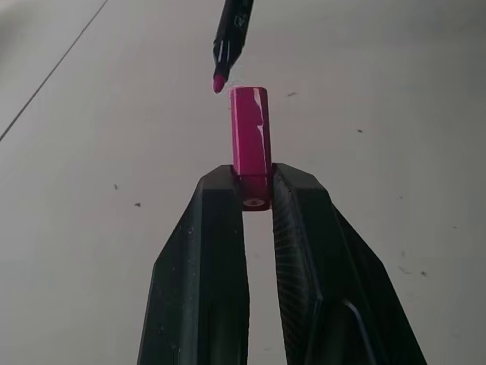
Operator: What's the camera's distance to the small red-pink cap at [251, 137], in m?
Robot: 0.098 meters
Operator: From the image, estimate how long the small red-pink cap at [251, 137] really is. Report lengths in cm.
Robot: 3.2 centimeters
